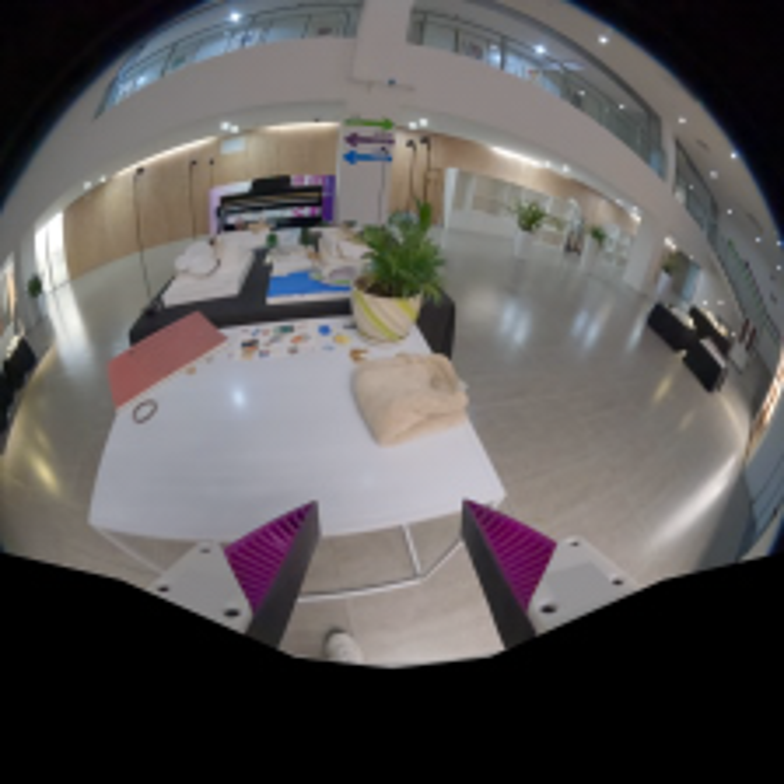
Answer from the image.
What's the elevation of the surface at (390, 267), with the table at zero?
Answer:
21.2 cm.
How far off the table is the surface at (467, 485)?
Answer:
0.0 cm.
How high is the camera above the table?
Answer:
45.1 cm.
